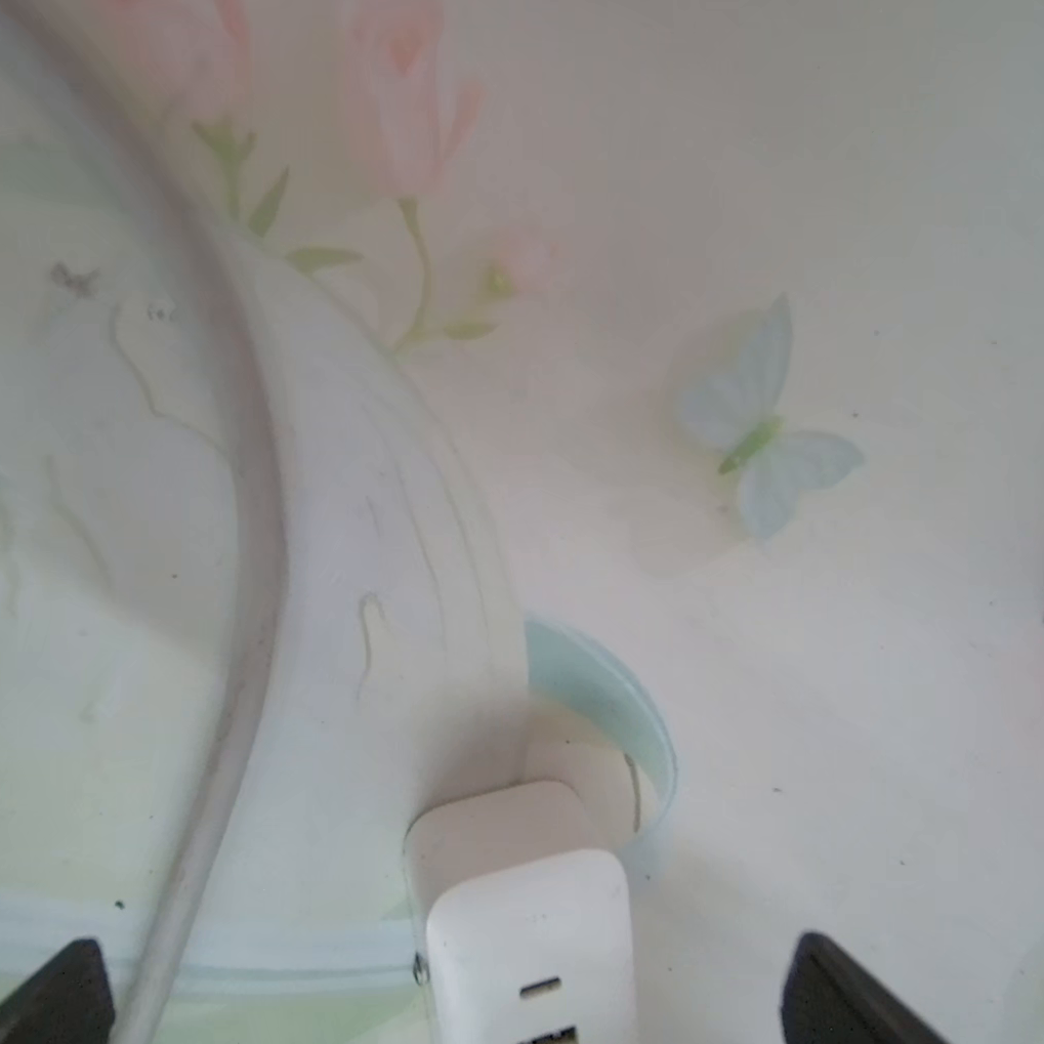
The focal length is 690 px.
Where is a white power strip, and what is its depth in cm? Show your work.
Location: (513, 877)
Edge pixels: (435, 1017), (633, 984)
Apparent span = sqrt((633 - 435)^2 + (1017 - 984)^2) = 201 px
Actual span ≈ 4.0 cm
Distance from the camera = focal length * actual span / apparent span = 690 * 4.0 / 201 = 13.7 cm
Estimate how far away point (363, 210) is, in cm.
12.2
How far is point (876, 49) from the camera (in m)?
0.14
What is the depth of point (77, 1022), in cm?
8.8
